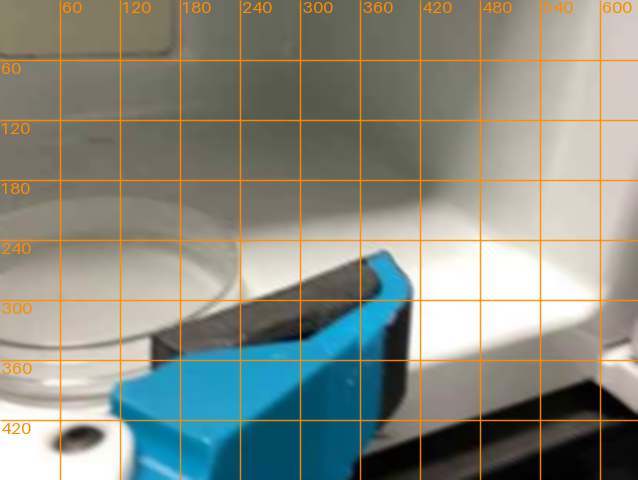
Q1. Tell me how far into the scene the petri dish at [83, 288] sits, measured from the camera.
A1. 249 mm

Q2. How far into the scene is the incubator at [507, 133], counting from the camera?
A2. 286 mm

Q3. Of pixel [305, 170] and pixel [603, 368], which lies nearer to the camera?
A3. Pixel [603, 368]

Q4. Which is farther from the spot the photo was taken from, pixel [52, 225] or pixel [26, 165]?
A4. Pixel [26, 165]

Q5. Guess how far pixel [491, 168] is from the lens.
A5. 300 mm

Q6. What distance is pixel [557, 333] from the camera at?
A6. 257 mm

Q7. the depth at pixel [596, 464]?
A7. 289 mm

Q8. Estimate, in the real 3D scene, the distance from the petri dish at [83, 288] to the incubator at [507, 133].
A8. 179 mm

